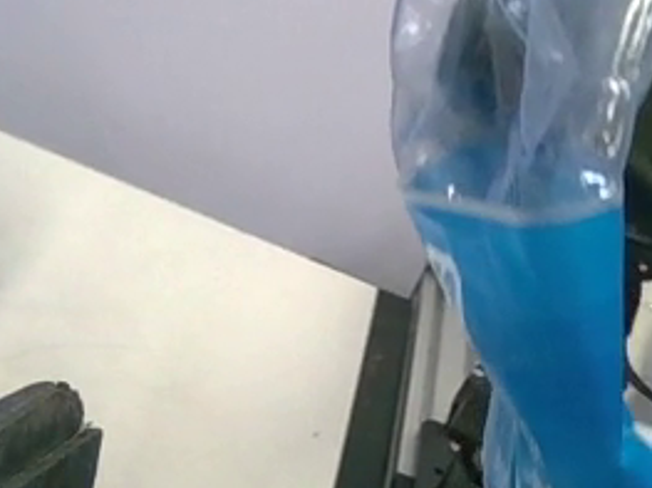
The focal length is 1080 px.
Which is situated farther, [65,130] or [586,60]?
[65,130]

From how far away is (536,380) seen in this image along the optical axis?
0.110 metres

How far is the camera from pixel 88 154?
0.877 meters

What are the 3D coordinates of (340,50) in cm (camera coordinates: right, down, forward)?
(1.3, -14.3, 80.8)

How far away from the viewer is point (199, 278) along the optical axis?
759 millimetres

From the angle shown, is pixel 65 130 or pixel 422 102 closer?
pixel 422 102

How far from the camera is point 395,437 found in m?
0.694

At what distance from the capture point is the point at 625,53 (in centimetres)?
10.7

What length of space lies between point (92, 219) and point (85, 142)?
0.120 metres

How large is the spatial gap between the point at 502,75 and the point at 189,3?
2.364 feet

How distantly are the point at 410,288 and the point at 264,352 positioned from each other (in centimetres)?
20.6

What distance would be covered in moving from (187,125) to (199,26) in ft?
0.261

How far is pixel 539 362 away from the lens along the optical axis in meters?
0.109

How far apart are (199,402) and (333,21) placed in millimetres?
308

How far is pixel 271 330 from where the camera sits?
0.742 metres

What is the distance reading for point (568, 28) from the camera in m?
0.108

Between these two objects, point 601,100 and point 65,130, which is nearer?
point 601,100

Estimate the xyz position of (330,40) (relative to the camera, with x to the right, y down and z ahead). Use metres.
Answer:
(0.006, -0.150, 0.805)

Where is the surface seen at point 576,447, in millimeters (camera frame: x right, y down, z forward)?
(27, 22, 111)

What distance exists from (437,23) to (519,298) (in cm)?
3.4

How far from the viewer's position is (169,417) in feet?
2.076
